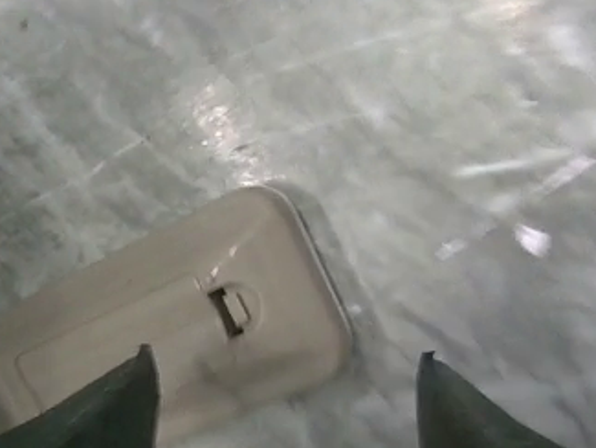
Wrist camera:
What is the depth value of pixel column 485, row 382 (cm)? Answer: About 17.2 centimetres from the camera.
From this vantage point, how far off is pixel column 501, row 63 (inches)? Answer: Pixel column 501, row 63 sits about 6.4 inches away.
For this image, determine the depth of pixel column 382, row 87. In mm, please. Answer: Roughly 171 millimetres.
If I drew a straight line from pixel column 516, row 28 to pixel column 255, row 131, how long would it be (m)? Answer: I get 0.064 metres.
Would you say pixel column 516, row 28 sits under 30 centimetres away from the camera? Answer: yes
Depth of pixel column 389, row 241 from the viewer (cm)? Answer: 17.4 centimetres, roughly.
